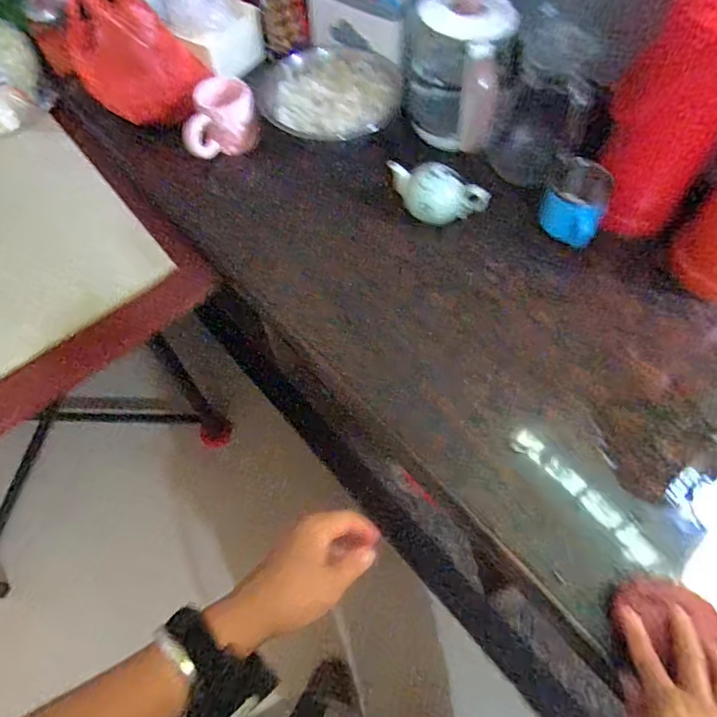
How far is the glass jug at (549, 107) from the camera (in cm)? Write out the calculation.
Opposite edges: (571, 21), (518, 186)
Physical size ~ 24.5 cm
Apparent size = sqrt((571 - 518)**2 + (186 - 21)**2) = 173 px
Focal length ~ 520 px
Depth = focal length * physical size / apparent size = 520 * 24.5 / 173 = 73.6 cm
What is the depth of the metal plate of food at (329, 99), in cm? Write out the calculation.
Opposite edges: (256, 94), (401, 94)
Physical size ~ 24.2 cm
Apparent size = 401 - 256 = 145 px
Depth = focal length * physical size / apparent size = 520 * 24.2 / 145 = 86.8 cm
